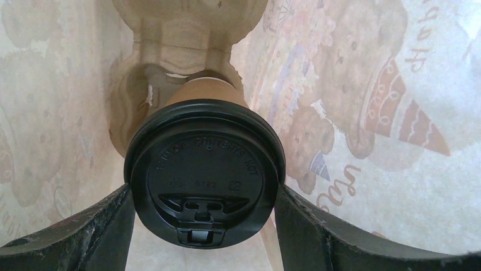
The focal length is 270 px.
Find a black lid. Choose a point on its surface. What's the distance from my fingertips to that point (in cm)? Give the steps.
Where the fingertips would meet: at (206, 191), depth: about 14.9 cm
Black lid: at (205, 164), depth: about 13.4 cm
Ahead = object depth - fingertip depth = 13.4 - 14.9 = -1.5 cm
Right of the fingertips: about 0.0 cm
Down from the fingertips: about -1.5 cm
Total distance = sqrt(ahead^2 + right^2 + down^2) = sqrt((-1.5)^2 + 0.0^2 + (-1.5)^2) = 2.1 cm
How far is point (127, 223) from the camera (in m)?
0.124
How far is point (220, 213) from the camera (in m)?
0.148
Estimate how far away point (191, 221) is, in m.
0.151
